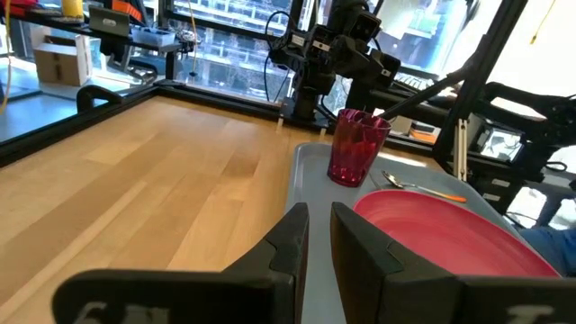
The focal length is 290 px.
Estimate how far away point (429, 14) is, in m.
2.985
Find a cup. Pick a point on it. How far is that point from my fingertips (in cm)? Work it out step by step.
Where the fingertips would meet: at (317, 215), depth: about 11.0 cm
Cup: at (357, 147), depth: about 46.1 cm
Ahead = object depth - fingertip depth = 46.1 - 11.0 = 35.1 cm
Right of the fingertips: about 9.6 cm
Down from the fingertips: about -4.7 cm
Total distance = sqrt(ahead^2 + right^2 + down^2) = sqrt(35.1^2 + 9.6^2 + (-4.7)^2) = 36.7 cm
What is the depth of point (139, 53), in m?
2.618
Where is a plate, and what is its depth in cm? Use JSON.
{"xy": [450, 229], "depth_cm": 42.8}
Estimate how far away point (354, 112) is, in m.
0.502
